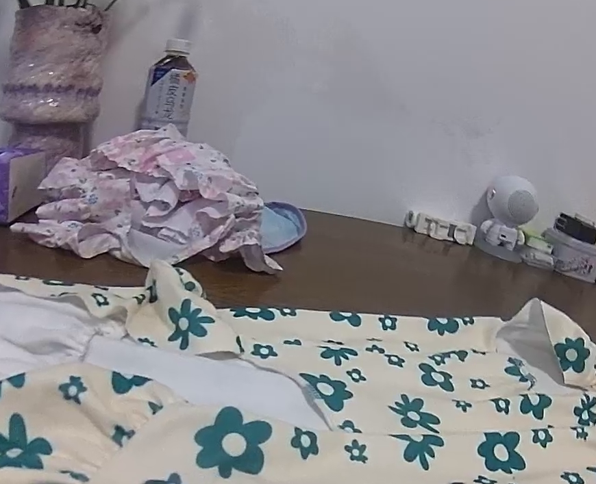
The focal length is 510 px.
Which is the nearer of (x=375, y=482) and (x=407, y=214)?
(x=375, y=482)

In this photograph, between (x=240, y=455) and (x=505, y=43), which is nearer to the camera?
(x=240, y=455)

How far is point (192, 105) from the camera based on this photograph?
70.1 centimetres

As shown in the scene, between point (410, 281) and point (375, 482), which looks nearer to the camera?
point (375, 482)

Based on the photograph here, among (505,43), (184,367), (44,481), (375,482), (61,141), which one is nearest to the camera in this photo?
(44,481)

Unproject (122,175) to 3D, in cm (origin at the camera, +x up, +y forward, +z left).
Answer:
(7.1, 47.6, 16.8)

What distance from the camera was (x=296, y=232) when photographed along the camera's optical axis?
0.580 m

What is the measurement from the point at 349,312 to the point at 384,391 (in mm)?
123

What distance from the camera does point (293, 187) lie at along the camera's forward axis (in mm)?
759

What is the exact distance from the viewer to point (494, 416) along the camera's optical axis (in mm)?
279

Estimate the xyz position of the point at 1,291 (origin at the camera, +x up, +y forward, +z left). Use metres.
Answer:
(-0.021, 0.282, 0.185)

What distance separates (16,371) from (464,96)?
734 millimetres

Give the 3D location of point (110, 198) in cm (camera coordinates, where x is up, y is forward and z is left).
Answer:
(4.6, 45.3, 17.2)

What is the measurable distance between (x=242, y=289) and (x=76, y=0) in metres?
0.433

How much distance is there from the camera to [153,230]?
44.8 centimetres

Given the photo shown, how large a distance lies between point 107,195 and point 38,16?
0.908ft

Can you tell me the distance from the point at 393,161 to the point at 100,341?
60.2 centimetres

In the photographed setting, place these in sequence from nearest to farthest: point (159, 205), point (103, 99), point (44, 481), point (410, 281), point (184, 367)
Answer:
point (44, 481)
point (184, 367)
point (159, 205)
point (410, 281)
point (103, 99)

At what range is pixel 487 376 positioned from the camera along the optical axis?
334 mm

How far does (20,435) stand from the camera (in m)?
0.170

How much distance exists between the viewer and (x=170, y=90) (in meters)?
0.617

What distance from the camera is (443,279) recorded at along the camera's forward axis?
565 mm

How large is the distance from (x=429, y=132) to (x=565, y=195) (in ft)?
0.957
